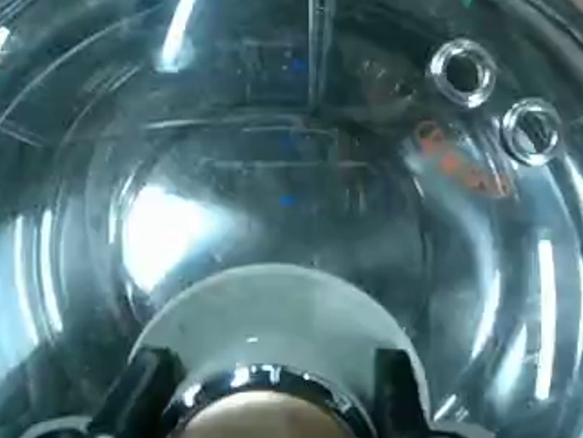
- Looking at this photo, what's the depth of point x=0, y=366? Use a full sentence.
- In camera coordinates, point x=0, y=366 has a depth of 210 mm.
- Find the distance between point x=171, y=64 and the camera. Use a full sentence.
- Relative to the camera, point x=171, y=64 sits at a depth of 205 mm.
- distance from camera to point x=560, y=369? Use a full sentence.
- The depth of point x=560, y=369 is 196 mm.
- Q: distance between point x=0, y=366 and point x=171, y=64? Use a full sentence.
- A string stretched from point x=0, y=366 to point x=171, y=64 would measure 100 mm.
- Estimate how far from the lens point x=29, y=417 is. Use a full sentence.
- Point x=29, y=417 has a depth from the camera of 211 mm.
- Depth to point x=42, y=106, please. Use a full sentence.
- Point x=42, y=106 is at a depth of 195 mm.
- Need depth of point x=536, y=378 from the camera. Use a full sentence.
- From the lens, point x=536, y=378 is about 199 mm away.
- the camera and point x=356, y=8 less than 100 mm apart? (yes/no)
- no
